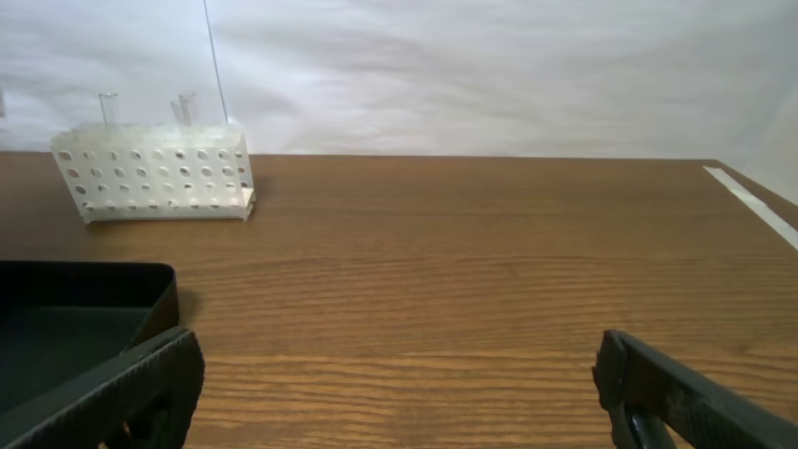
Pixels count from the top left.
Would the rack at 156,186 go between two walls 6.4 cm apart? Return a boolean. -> false
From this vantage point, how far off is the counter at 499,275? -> ~39.2 cm
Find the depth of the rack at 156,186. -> ~42.5 cm
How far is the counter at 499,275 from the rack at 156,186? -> ~36.2 cm
